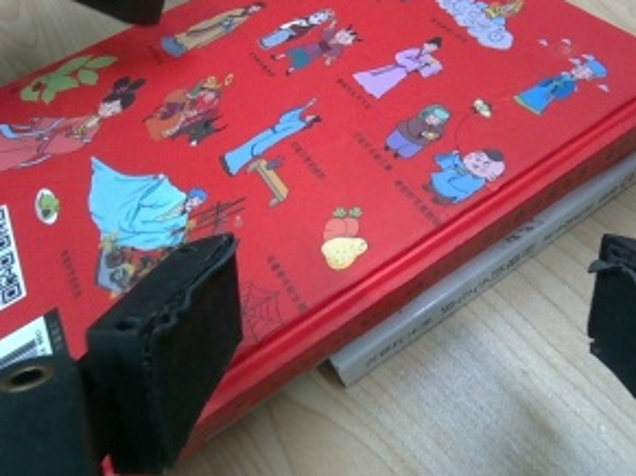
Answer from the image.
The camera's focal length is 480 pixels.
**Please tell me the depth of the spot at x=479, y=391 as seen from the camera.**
roughly 5.3 inches

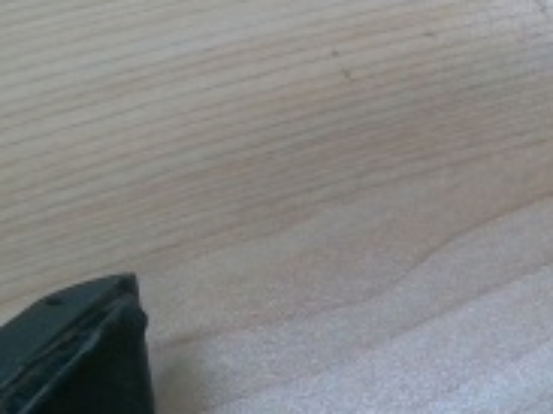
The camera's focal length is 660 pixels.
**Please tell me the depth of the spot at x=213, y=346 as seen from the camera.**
roughly 4.1 inches

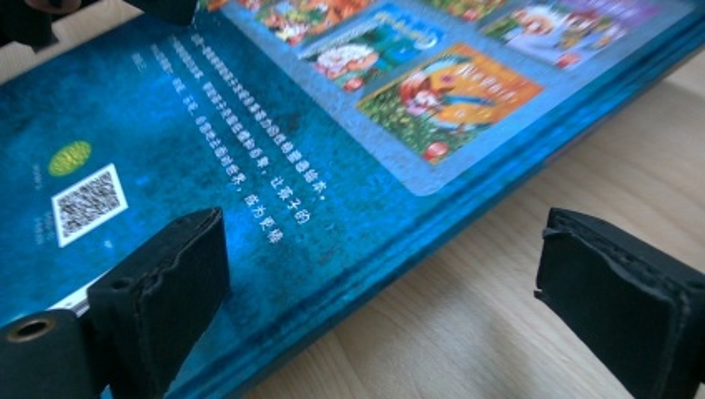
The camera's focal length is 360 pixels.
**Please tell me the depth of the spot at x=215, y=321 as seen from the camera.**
roughly 3.8 inches

